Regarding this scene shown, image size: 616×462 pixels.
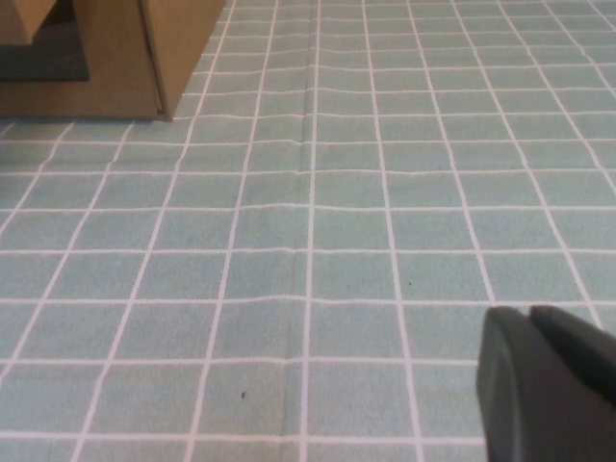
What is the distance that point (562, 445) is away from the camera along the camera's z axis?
6.2 centimetres

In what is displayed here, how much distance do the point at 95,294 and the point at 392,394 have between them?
6.63 inches

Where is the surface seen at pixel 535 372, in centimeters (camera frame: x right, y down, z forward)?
(3.4, 1.9, 8.4)

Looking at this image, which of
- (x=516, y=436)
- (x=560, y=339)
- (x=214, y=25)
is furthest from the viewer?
(x=214, y=25)

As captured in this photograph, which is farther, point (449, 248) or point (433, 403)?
point (449, 248)

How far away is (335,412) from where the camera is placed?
10.15 inches

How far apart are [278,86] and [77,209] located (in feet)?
0.681

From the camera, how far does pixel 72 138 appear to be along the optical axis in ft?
1.467

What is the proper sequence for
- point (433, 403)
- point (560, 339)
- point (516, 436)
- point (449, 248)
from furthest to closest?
1. point (449, 248)
2. point (433, 403)
3. point (560, 339)
4. point (516, 436)

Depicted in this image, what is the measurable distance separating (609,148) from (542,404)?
0.391 meters

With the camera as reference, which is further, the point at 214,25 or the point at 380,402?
the point at 214,25

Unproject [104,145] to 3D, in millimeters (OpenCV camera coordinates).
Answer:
(-147, -69, 438)

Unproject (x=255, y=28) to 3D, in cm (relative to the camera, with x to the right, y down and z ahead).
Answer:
(-4.6, -21.6, 60.1)

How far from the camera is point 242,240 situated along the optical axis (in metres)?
0.349

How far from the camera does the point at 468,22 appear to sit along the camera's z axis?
588mm

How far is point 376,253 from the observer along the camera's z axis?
335 millimetres

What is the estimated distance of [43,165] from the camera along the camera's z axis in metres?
0.420

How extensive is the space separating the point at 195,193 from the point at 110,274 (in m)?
0.085

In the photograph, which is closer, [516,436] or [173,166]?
[516,436]

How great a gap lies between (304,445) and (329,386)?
0.102ft

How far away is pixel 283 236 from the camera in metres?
0.351

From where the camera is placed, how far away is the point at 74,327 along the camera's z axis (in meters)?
0.302

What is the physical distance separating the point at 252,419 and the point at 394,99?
306 millimetres
